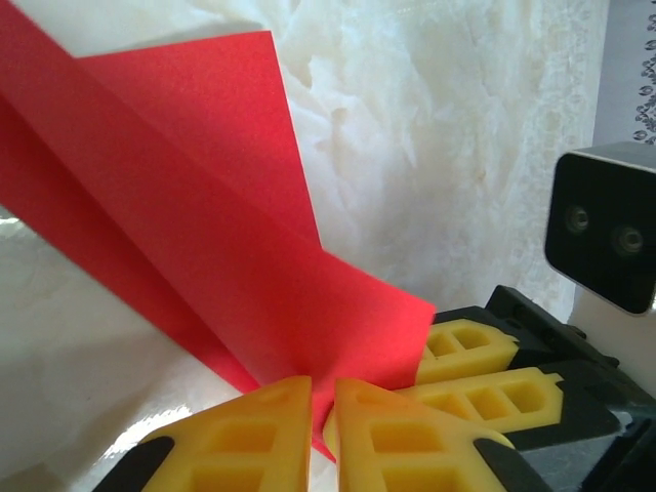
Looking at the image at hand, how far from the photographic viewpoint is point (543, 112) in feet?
1.042

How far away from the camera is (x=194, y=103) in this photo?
0.084m

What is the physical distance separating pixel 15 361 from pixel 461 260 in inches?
7.95

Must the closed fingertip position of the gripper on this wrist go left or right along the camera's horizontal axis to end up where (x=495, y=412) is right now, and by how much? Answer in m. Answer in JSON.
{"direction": "right", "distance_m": 0.040}

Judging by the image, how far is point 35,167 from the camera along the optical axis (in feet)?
0.230

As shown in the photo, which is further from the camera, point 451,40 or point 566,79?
point 566,79

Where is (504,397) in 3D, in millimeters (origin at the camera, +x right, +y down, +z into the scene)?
(44, 36, 97)

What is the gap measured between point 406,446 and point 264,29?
0.339 feet

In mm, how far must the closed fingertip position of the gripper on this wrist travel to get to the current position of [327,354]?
10

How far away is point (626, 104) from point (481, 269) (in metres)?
0.460

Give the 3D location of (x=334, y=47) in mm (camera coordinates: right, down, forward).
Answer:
(4, -63, 126)

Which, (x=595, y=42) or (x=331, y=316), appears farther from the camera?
(x=595, y=42)

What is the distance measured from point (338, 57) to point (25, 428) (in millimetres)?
124

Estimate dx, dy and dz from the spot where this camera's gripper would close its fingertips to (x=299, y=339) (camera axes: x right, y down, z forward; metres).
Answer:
(-0.006, -0.013, 0.001)

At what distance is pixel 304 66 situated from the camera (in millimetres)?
117

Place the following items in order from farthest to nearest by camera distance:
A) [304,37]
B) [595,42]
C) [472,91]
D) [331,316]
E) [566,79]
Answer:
[595,42], [566,79], [472,91], [304,37], [331,316]

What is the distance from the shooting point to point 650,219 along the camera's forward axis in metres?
0.098

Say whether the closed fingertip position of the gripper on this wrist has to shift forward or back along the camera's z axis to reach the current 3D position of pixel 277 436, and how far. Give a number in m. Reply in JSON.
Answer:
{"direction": "back", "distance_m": 0.028}

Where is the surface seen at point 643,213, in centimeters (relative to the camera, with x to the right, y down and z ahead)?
(8.0, -0.9, 9.9)

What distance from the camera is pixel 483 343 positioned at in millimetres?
119

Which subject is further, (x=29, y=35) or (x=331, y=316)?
(x=331, y=316)

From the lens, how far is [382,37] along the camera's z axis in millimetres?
145

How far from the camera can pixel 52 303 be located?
0.075m

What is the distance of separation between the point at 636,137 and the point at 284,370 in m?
0.638

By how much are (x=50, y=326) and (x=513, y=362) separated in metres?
0.114

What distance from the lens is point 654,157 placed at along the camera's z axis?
0.103 metres

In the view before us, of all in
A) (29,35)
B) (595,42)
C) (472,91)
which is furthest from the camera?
(595,42)
